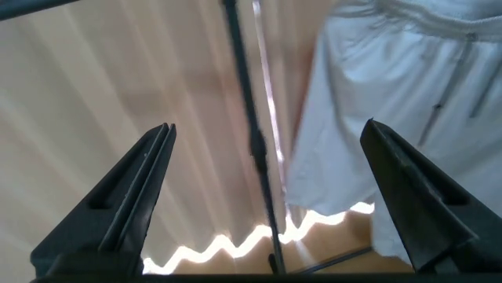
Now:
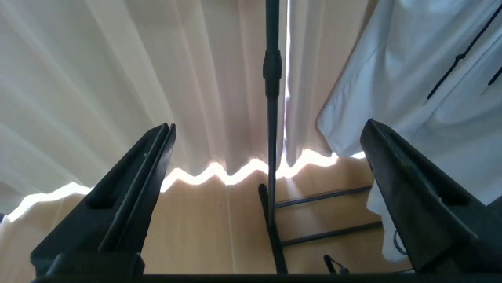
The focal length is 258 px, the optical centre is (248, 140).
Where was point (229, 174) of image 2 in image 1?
[236, 245]
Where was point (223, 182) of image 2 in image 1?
[230, 256]
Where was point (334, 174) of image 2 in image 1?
[344, 233]
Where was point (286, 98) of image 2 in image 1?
[280, 161]
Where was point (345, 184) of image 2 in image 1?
[357, 242]
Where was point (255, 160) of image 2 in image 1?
[260, 227]
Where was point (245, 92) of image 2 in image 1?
[240, 162]
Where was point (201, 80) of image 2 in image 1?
[196, 157]
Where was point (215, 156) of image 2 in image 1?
[219, 229]
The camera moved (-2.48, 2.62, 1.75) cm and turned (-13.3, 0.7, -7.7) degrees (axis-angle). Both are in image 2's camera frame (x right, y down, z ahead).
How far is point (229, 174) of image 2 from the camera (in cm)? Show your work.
Same point in image 1: (236, 245)
Lens distortion: small
With the camera's turn undone = (236, 245) rotated by (13.3, -0.7, 7.7) degrees = (224, 178)
Parallax in x = 224 - 229 = -5 px, too small to triangulate
Estimated depth ~ 123.2 cm
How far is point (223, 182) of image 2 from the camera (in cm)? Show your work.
Same point in image 1: (230, 256)
Lens distortion: small
With the camera's turn undone = (230, 256) rotated by (13.3, -0.7, 7.7) degrees = (218, 187)
Parallax in x = 218 - 223 = -5 px, too small to triangulate
Estimated depth ~ 122.1 cm
